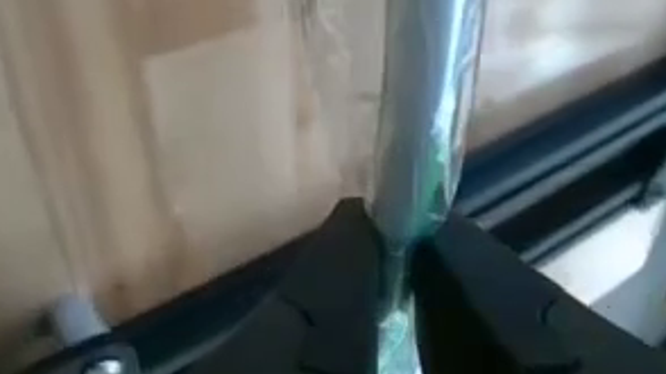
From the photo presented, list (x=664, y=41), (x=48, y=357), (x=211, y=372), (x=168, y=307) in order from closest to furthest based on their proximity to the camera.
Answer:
(x=211, y=372), (x=48, y=357), (x=168, y=307), (x=664, y=41)

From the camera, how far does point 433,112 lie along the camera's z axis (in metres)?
0.085

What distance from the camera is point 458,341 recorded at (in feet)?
0.250

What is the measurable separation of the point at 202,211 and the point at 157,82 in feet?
0.175

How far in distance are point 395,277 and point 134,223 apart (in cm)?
14.0

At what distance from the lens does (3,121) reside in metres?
0.173

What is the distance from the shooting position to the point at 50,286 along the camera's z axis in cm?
21.2

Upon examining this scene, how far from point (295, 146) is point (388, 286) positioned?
5.97 inches

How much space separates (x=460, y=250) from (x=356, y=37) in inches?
6.05

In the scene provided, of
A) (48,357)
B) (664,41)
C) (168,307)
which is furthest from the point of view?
(664,41)

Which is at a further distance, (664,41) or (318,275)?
(664,41)

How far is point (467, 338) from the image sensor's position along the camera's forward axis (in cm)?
7.4

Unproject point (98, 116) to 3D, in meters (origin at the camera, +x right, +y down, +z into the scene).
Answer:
(-0.061, -0.018, 0.188)

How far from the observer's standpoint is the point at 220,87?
20.8 centimetres

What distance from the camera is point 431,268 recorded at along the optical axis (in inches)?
3.38

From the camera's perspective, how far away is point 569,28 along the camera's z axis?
303 mm

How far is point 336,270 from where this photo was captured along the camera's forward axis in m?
0.081

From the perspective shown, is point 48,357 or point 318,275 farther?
point 48,357

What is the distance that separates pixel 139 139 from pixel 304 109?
0.186 ft

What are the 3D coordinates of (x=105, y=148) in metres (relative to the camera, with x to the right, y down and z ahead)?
(-0.061, -0.011, 0.196)

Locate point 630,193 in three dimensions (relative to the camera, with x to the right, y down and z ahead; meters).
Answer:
(0.161, 0.003, 0.397)

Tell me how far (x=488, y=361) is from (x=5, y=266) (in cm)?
16.5
